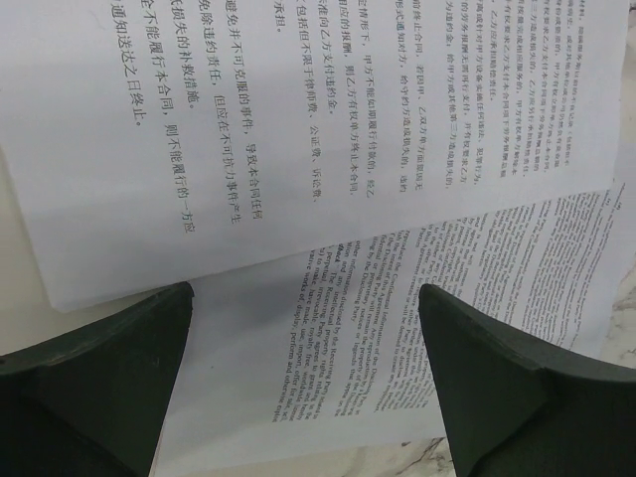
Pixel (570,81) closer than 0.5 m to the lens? Yep
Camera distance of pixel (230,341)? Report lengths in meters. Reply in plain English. The camera is separated from pixel (230,341) by 0.157 m.
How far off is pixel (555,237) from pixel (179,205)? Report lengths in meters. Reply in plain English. Pixel (555,237) lies at a distance from pixel (179,205) of about 0.219 m.
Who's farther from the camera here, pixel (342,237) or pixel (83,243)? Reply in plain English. Looking at pixel (342,237) and pixel (83,243), the one further back is pixel (342,237).
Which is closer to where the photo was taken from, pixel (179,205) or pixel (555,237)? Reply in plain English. Of pixel (179,205) and pixel (555,237), nearest the camera position is pixel (179,205).
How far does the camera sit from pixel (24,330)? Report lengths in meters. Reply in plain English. The distance from the camera to pixel (24,330) is 0.123 m.
